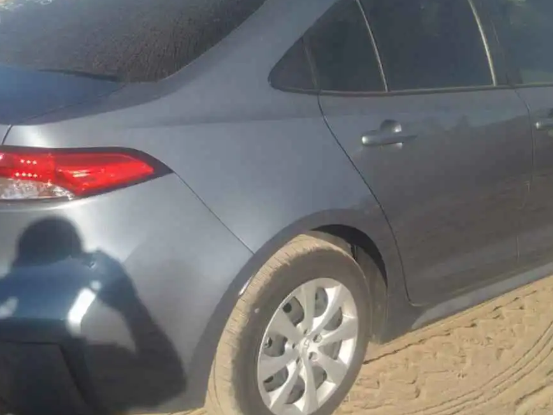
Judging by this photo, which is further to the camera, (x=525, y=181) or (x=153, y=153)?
(x=525, y=181)

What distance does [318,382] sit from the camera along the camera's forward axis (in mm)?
3415

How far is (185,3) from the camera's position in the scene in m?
3.44

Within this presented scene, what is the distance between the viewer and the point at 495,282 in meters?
4.08

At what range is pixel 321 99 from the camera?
130 inches

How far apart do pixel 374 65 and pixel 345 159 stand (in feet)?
1.43

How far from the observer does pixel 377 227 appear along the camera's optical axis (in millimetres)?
3425

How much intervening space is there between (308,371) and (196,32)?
1227mm

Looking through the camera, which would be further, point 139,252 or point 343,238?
point 343,238

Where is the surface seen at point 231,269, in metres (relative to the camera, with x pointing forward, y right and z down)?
(2.96, -0.14, 0.19)

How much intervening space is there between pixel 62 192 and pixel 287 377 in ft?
3.49

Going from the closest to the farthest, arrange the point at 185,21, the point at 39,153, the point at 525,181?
the point at 39,153, the point at 185,21, the point at 525,181

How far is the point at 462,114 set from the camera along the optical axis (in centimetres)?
374

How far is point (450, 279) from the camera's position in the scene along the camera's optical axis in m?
3.83

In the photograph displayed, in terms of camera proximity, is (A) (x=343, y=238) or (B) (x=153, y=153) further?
(A) (x=343, y=238)

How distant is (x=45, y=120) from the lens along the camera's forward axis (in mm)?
2739

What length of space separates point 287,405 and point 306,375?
122 mm

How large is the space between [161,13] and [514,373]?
2.07 metres

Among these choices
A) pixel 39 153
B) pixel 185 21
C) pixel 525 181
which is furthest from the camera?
pixel 525 181

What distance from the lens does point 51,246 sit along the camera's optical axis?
8.94ft

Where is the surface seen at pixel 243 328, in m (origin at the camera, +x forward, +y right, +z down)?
(3.05, -0.11, 0.38)

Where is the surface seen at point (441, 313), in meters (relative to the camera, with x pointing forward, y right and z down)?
(3.86, 0.66, 0.42)

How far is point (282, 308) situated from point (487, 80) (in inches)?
54.9
